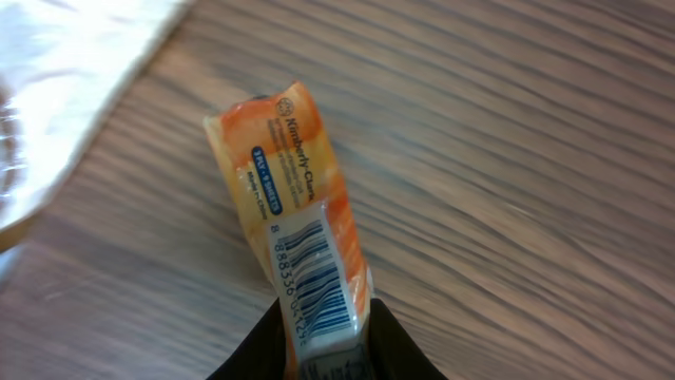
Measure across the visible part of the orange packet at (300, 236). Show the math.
Physical size ~ 2.3 cm
Opposite edges: (255, 252), (353, 220)
Apparent size = sqrt((353 - 255)**2 + (252 - 220)**2) = 103 px
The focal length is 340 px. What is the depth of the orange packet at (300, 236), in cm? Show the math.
Distance = focal length * physical size / apparent size = 340 * 2.3 / 103 = 7.6 cm
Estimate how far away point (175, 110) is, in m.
0.121
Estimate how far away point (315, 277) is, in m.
0.075
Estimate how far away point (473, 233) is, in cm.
13.4
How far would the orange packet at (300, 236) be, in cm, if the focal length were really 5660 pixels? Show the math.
Distance = focal length * physical size / apparent size = 5660 * 2.3 / 103 = 126.4 cm
